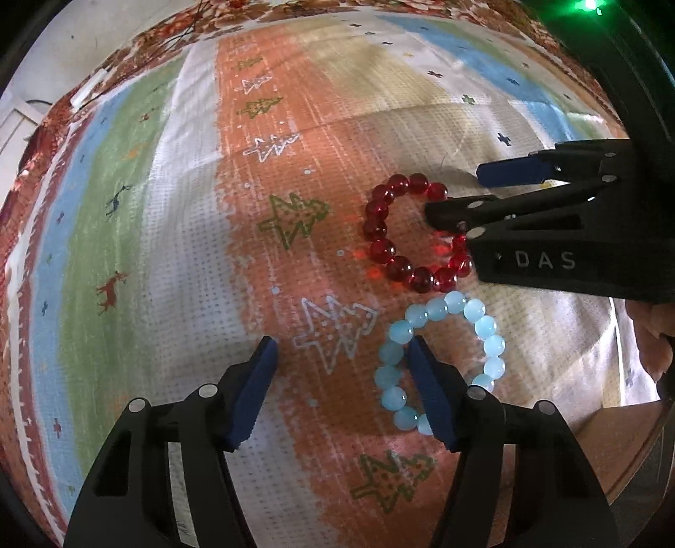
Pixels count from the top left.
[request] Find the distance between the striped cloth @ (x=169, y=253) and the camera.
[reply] approximately 5.3 inches
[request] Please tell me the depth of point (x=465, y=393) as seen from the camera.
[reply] approximately 2.8 inches
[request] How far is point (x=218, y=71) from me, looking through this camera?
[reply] approximately 8.9 inches
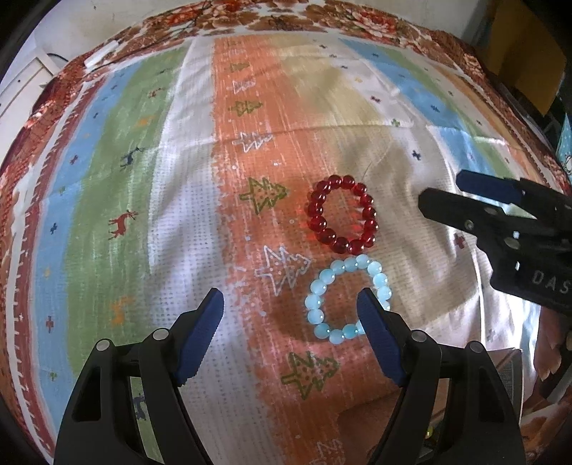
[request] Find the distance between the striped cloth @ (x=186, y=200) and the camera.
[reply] approximately 7.0 inches
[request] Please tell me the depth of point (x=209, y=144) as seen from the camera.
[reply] approximately 8.1 inches
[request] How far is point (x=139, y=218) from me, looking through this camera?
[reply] approximately 6.5 inches
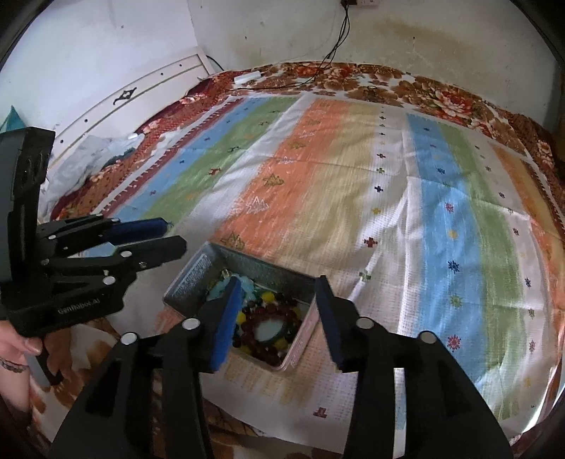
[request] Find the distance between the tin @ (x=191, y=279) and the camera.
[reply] approximately 8.8 inches
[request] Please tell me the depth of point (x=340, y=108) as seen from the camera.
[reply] approximately 23.2 inches
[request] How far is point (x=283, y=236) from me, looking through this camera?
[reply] approximately 12.3 inches
